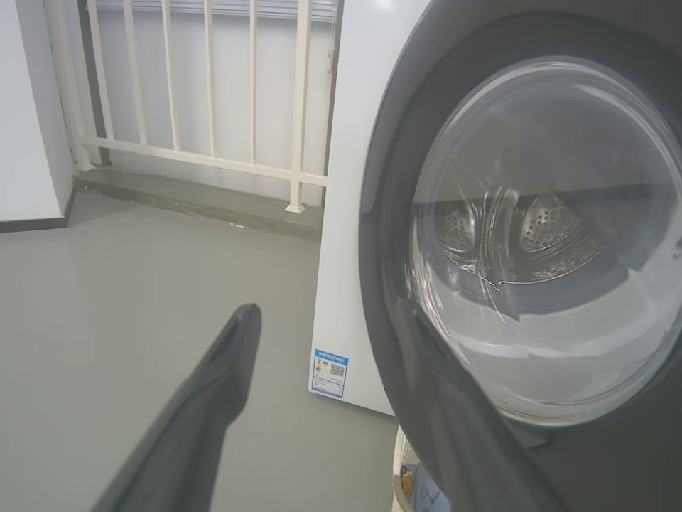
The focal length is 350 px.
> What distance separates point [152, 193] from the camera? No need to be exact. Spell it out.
One thousand four hundred eleven millimetres
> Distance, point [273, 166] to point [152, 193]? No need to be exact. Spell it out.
Five hundred twenty-one millimetres
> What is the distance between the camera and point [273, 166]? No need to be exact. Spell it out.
One thousand three hundred forty-two millimetres
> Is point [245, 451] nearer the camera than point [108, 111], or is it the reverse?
Point [245, 451]
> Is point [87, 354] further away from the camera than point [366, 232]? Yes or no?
Yes
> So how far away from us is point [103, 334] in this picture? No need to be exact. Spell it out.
Eight hundred six millimetres
